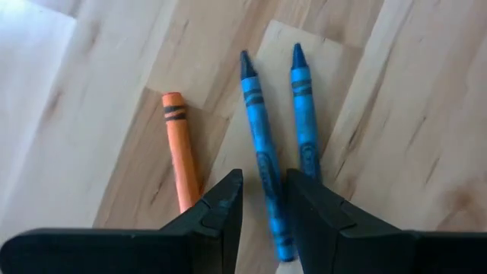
Q1. hmm, the orange crayon near (173, 101)... left of my hand or right?
A1. Left

Q2. whats the distance to the blue crayon near (268, 164) from the gripper fingers
No need to be exact. Don't use digits.
A2. One centimetre

Q3. wrist cam: the orange crayon near (173, 101) above or below the jaws' center line, how far
No need to be exact. Don't use digits.
A3. Three centimetres up

